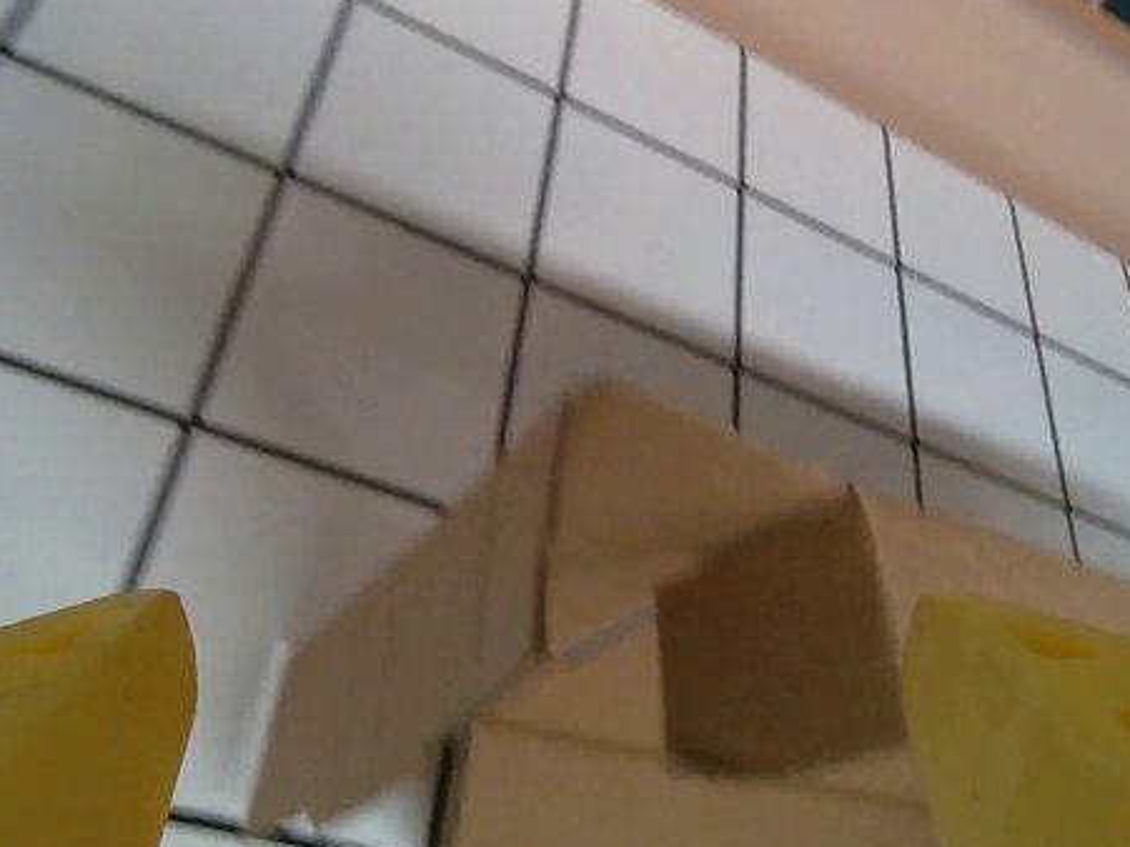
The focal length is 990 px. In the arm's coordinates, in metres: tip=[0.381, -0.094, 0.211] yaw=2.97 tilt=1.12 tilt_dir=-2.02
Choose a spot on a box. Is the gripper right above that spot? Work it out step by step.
Box: pixel (625, 720)
Going straight down, the gripper lands at: (133, 815)
Gap right in the picture ≈ 0.144 m
Gap up in the picture ≈ 0.034 m
Picture right, in the arm's axes = (cos(yaw), sin(yaw)) = (cos(2.97), sin(2.97)) = (-0.985, 0.171)
Picture up, in the arm's axes = (-sin(yaw), cos(yaw)) = (-0.171, -0.985)
Move = gap right × picture right + gap up × picture up = 0.144 × (-0.985, 0.171) + 0.034 × (-0.171, -0.985) = (-0.148, -0.009) m
Target = tip + move = (0.381, -0.094) + (-0.148, -0.009) = (0.233, -0.103) m
Length of the move = √((-0.148)² + (-0.009)²) = 0.148 m
Lined up (within 0.02 m)? 0.148 ≥ 0.02, so no
